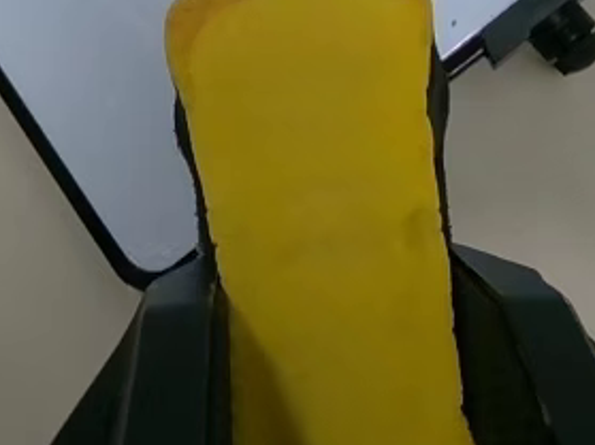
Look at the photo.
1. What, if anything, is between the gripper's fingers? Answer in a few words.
a yellow block with dark sides
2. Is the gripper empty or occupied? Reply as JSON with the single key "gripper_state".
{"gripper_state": "occupied"}
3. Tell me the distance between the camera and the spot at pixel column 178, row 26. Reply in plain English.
Somewhere near 9.5 centimetres.
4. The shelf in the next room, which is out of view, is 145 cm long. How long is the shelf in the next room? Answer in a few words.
145 cm
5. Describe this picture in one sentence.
A close-up view shows a yellow block with dark sides between two dark gripper fingers, with a pale, black-edged panel and a beige surface behind it.
